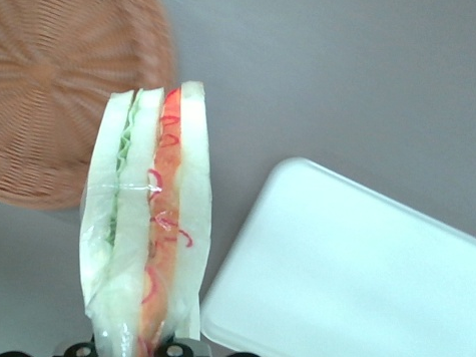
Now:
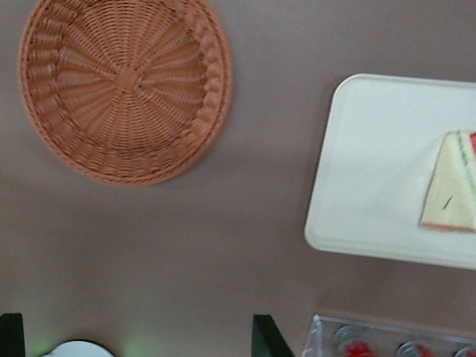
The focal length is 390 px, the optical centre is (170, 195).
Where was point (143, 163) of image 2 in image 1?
[33, 180]
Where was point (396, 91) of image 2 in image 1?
[338, 192]
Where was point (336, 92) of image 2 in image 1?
[276, 171]
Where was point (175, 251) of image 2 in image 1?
[44, 292]
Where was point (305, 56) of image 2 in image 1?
[256, 120]
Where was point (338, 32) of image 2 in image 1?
[298, 107]
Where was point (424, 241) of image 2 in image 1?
out of view
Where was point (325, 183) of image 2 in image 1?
[236, 266]
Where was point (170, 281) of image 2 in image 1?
[28, 326]
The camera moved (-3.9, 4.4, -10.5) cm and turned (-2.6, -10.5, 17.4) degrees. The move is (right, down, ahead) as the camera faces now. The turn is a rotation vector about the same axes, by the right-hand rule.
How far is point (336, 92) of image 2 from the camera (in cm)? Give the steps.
Match in image 1: (276, 171)
Lens distortion: small
Without the rotation = (276, 171) rotated by (2.6, 10.5, -17.4) degrees = (341, 107)
Parallax in y = 107 − 92 = 15 px
Pixels from centre = 107 − 195 = -88 px
Depth = (focal length × move down − pixels from centre × move ahead) / parallax = (390 × 4.4 − (-88) × (-10.5)) / 15 = (1716 − 924) / 15 = 792 / 15 = 52.8 cm
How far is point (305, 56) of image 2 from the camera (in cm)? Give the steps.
Match in image 1: (256, 120)
Lens distortion: small
Without the rotation = (256, 120) rotated by (2.6, 10.5, -17.4) degrees = (304, 62)
Parallax in y = 62 − 56 = 6 px, too small to triangulate
Estimated depth ≈ 52.8 cm
